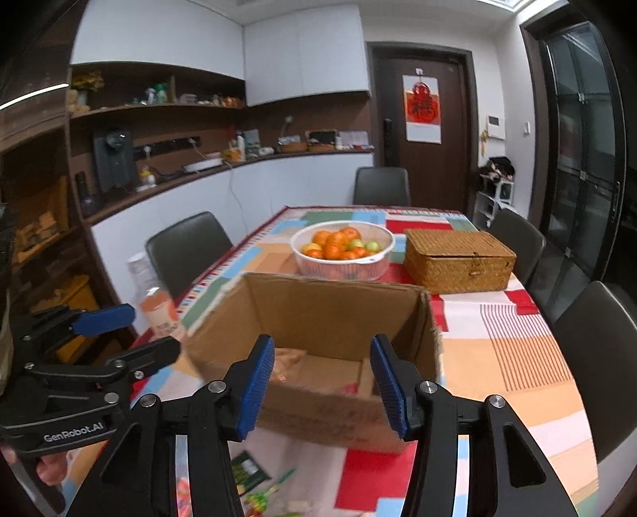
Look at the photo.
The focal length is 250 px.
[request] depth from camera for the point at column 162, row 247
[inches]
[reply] 29.7 inches
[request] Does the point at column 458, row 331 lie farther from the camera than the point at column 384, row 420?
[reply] Yes
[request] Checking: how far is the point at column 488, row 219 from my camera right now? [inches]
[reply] 67.2 inches
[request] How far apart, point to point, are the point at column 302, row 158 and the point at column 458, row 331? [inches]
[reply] 72.4 inches
